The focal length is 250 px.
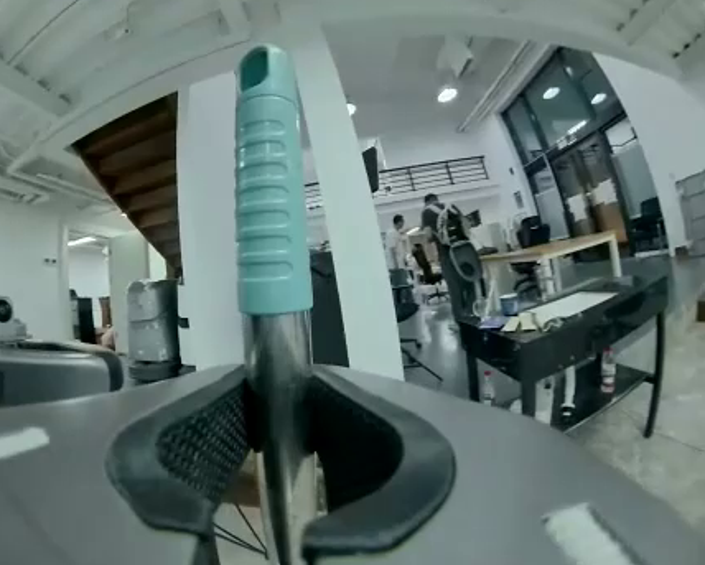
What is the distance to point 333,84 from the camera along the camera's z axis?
3.215ft

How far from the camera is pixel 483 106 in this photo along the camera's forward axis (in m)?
5.570

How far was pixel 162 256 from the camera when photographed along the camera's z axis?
2.654 metres

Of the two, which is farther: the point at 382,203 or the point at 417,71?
the point at 382,203

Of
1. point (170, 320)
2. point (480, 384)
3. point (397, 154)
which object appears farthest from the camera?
point (397, 154)

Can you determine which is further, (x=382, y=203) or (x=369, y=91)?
(x=382, y=203)

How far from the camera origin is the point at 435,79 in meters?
4.862

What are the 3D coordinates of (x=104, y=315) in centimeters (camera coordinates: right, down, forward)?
(-535.4, 99.0, 384.9)

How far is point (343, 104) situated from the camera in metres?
0.985

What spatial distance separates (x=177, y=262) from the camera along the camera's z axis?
2.837m

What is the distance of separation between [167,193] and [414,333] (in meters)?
3.223

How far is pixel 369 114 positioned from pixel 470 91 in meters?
2.813

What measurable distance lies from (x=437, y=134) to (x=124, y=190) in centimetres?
770.9

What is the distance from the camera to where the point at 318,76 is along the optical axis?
3.192ft

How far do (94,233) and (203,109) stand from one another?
3.097m

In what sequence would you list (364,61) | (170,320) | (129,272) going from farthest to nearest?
(364,61)
(129,272)
(170,320)

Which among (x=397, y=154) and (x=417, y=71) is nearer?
(x=417, y=71)

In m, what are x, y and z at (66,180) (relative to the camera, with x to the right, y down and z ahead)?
(-3.048, -1.017, 1.420)

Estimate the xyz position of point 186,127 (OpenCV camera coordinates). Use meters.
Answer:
(-1.008, -0.971, 1.140)

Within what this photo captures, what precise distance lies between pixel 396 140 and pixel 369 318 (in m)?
7.016

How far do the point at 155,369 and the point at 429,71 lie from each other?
724.0 cm

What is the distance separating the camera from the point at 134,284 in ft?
6.428

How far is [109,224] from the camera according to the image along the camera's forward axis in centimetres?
267.0
